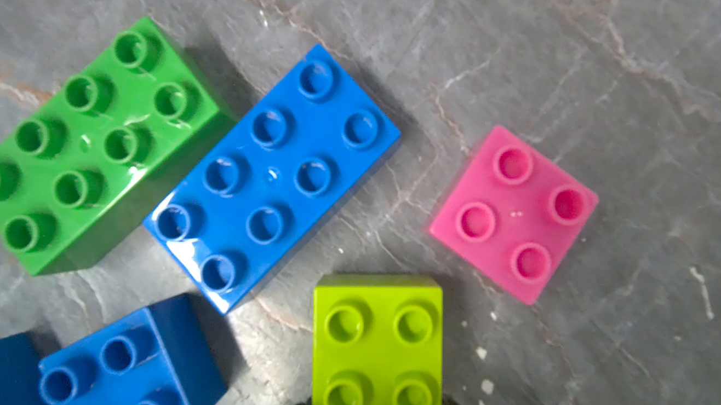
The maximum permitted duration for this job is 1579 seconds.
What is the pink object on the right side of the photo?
It is a square plastic toy building brick with four studs on top.
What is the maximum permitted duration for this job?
The maximum permitted duration is 1579 seconds.
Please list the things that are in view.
Green, blue, lime and pink toy bricks; a grey veined surface.
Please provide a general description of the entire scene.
Several plastic toy building bricks in green, blue, lime and pink rest on a grey, marble-like surface with pale veins. Some of the bricks are cut off by the left and bottom edges of the photo.
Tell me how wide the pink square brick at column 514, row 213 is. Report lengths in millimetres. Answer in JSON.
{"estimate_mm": 32}
